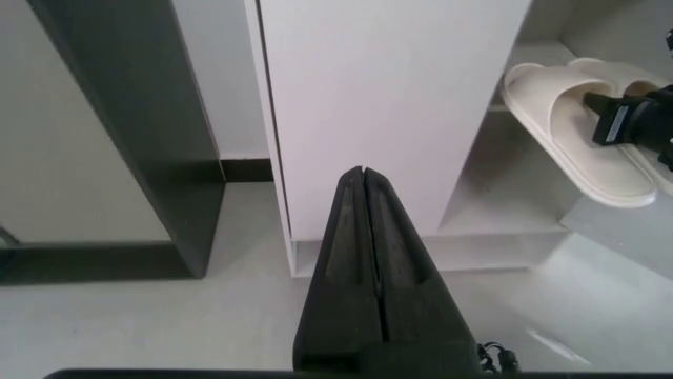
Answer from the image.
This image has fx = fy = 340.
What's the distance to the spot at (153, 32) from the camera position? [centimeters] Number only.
41.3
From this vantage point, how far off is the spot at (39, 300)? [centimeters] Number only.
53.0
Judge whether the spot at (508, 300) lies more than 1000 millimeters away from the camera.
no
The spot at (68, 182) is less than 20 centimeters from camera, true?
no
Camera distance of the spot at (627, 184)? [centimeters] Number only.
35.0
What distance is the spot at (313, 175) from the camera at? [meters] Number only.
0.394
